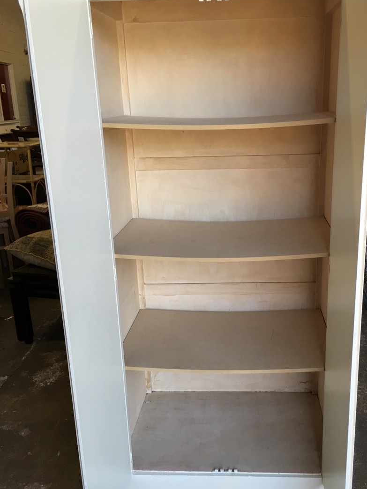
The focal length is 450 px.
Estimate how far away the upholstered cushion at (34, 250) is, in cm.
311.5
